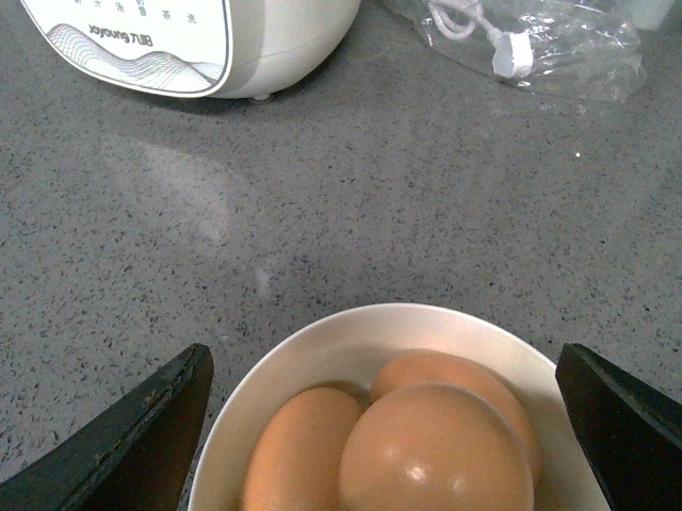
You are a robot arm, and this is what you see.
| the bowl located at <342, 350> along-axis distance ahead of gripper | 0.029 meters |
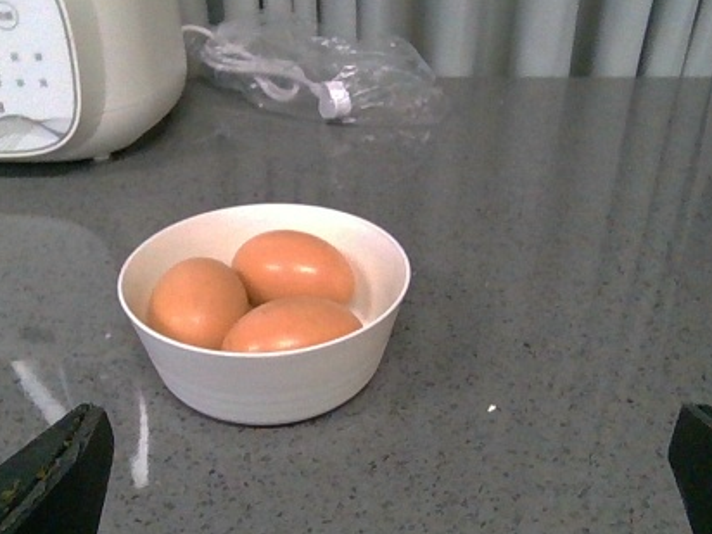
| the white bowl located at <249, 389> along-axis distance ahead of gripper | 0.115 meters |
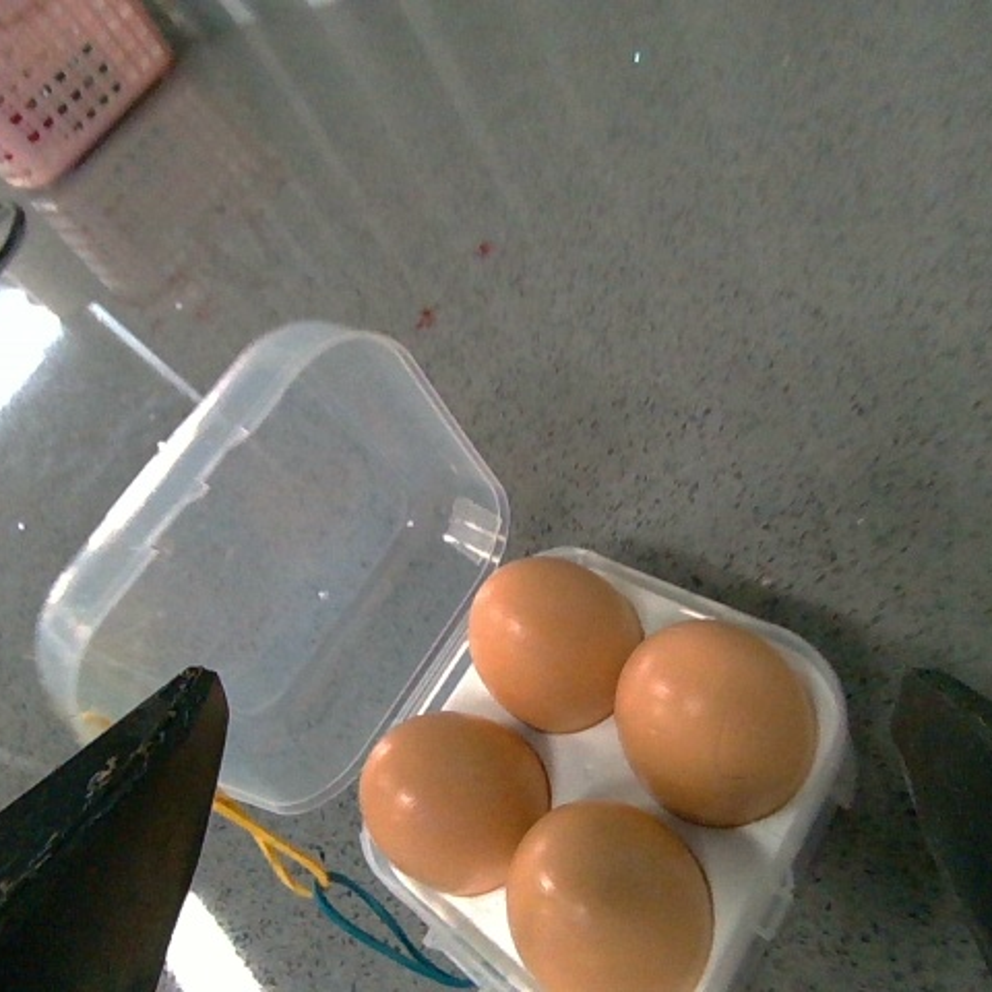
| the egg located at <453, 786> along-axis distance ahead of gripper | 0.054 meters |
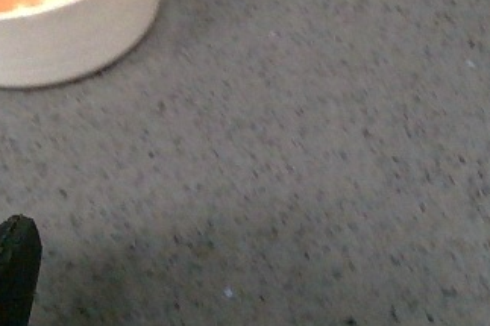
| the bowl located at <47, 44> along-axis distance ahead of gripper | 0.112 meters |
